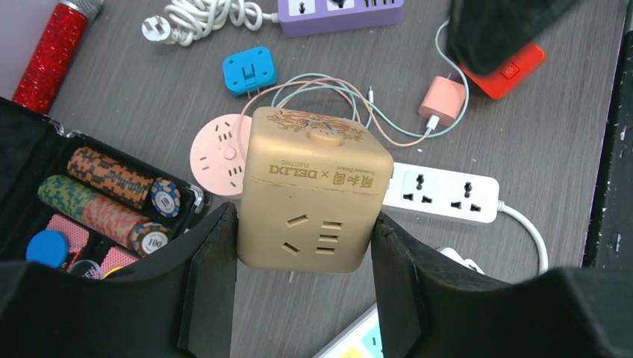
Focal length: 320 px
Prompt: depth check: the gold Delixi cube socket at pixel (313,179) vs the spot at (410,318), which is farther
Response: The gold Delixi cube socket at pixel (313,179).

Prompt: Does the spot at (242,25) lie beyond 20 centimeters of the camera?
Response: Yes.

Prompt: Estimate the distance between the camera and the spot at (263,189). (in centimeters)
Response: 12 centimeters.

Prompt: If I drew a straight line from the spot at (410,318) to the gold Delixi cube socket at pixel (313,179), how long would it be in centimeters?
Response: 6 centimeters.

